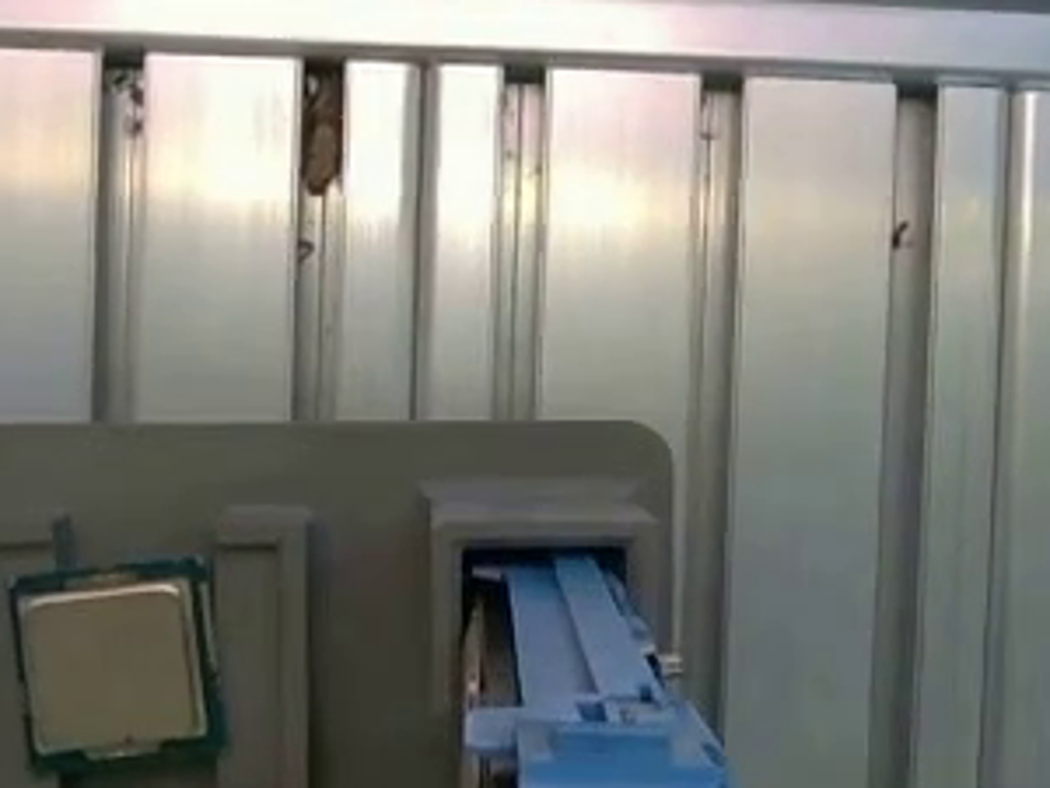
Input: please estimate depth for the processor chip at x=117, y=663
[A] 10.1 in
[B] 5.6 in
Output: A
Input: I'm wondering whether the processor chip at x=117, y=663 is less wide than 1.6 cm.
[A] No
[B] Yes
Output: A
